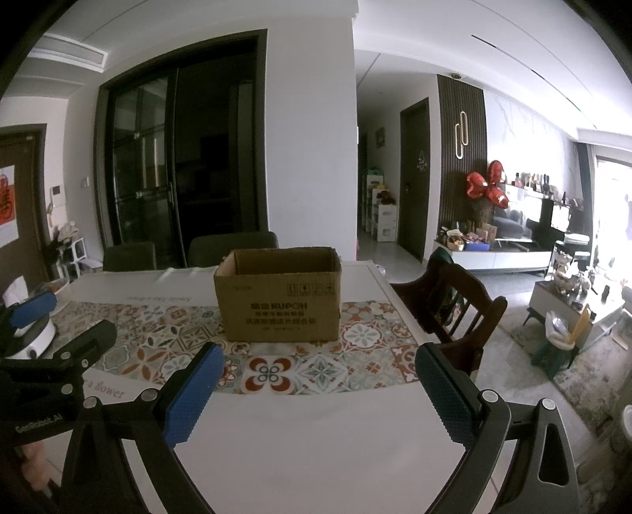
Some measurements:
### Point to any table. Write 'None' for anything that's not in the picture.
<316, 443>

